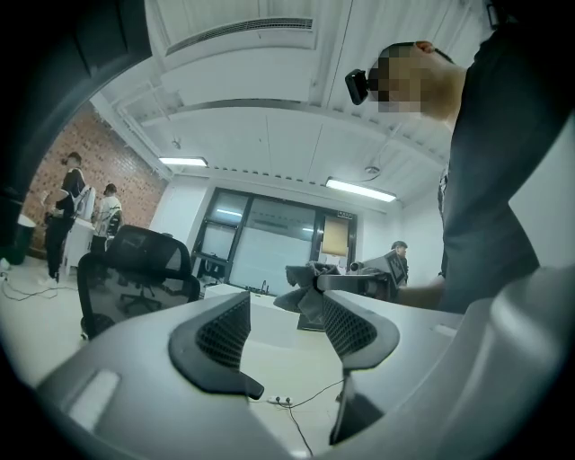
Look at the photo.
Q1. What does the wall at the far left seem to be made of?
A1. It seems to be made of reddish-brown brick.

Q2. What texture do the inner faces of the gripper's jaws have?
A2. They have a dark, grid-like textured surface.

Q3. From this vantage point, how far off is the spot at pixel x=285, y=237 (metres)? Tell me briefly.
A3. 3.02 m or so.

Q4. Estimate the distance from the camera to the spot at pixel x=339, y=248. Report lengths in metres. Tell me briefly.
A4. Approximately 2.95 m.

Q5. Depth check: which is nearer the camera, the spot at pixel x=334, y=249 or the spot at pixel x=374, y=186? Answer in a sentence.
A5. The spot at pixel x=374, y=186 is closer to the camera.

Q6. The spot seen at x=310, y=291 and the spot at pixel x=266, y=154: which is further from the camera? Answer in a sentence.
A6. The spot at pixel x=266, y=154 is the more distant one.

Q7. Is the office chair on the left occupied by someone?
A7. No, it's empty.

